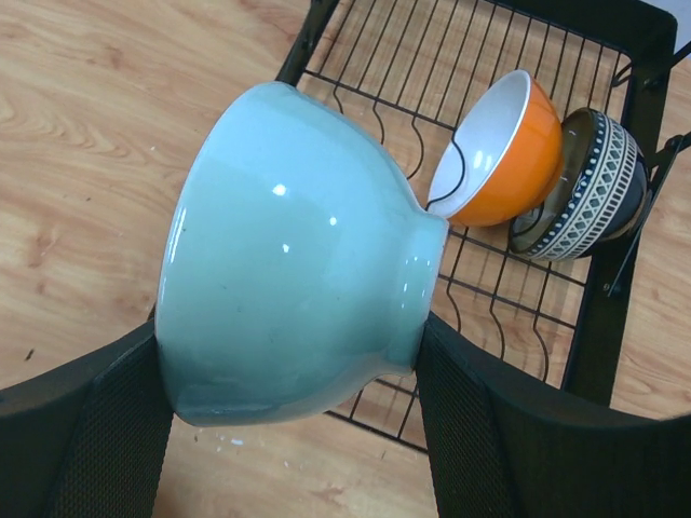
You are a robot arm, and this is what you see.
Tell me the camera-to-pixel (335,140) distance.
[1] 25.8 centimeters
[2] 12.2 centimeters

[2] 12.2 centimeters

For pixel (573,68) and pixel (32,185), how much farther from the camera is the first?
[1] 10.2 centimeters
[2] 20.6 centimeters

[1] 10.2 centimeters

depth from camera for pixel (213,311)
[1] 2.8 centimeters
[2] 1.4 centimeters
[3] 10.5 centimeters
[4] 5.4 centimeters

[3] 10.5 centimeters

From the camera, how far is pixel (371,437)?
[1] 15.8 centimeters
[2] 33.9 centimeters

[2] 33.9 centimeters

